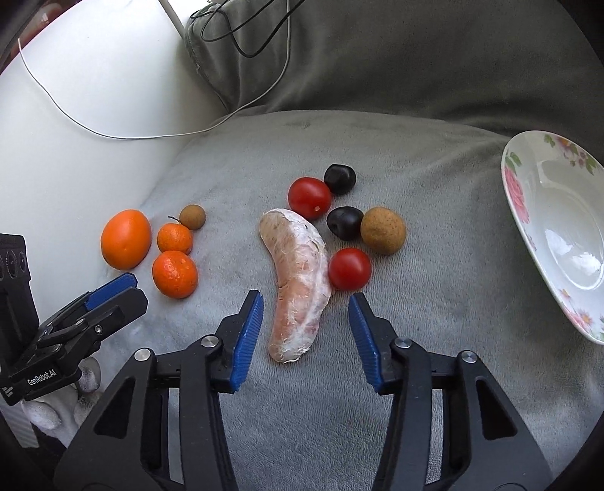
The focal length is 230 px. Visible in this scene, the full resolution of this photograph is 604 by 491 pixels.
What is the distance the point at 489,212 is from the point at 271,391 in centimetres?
18.6

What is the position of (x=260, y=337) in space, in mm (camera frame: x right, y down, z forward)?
(-27, 63, 138)

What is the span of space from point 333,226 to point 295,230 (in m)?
0.025

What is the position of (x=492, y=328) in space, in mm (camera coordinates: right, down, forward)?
(107, 50, 91)

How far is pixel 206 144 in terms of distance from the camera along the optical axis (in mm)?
318

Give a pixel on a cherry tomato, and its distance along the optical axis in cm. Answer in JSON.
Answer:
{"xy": [348, 268], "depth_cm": 12.6}

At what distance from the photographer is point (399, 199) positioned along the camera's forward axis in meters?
0.156

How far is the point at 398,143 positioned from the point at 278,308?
0.172 metres

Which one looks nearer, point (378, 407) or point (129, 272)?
point (378, 407)

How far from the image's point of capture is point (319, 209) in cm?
16.2

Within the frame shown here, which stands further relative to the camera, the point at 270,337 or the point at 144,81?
the point at 144,81

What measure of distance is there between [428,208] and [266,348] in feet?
0.467

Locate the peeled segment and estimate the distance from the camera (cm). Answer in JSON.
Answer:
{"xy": [297, 279], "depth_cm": 12.6}

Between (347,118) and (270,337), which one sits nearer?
(270,337)

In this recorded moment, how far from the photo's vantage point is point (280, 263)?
0.151m

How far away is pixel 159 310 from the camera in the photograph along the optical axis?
6.91 inches

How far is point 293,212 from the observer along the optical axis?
158mm

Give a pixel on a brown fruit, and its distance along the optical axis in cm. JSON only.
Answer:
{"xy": [383, 230], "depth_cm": 12.6}

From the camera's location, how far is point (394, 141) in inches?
7.47

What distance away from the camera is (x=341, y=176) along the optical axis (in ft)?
0.551

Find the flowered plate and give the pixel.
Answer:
[516,189]
